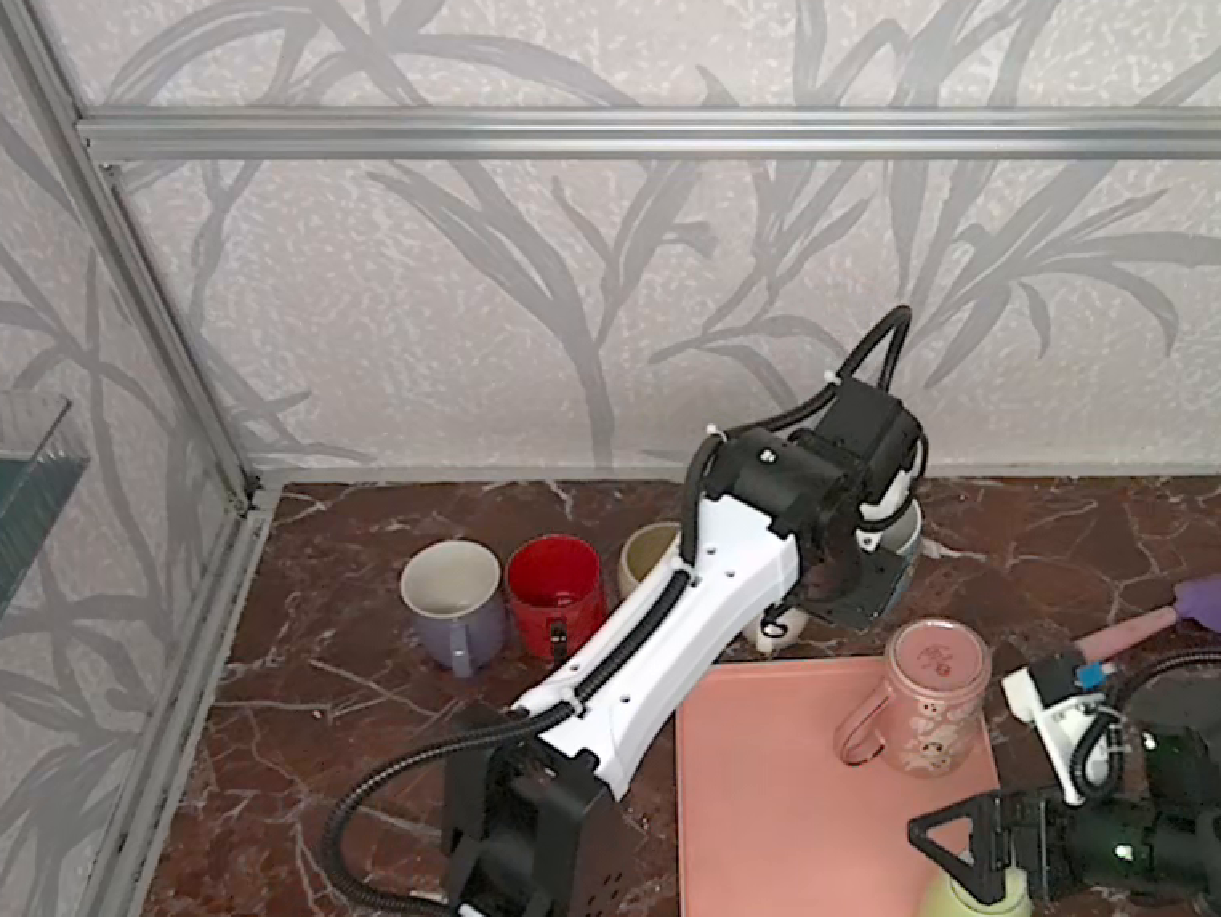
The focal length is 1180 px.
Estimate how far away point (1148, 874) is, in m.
0.688
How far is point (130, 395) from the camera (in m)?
1.091
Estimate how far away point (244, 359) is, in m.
1.160
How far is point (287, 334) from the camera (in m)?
1.141
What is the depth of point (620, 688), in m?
0.612
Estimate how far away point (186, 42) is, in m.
0.929
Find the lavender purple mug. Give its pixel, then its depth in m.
(452, 587), 1.061 m
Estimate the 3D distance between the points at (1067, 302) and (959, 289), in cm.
10.7
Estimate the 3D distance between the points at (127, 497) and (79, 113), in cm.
33.3
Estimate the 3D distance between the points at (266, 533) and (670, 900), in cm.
59.6
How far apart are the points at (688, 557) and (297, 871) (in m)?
0.517
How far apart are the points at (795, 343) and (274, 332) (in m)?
0.506
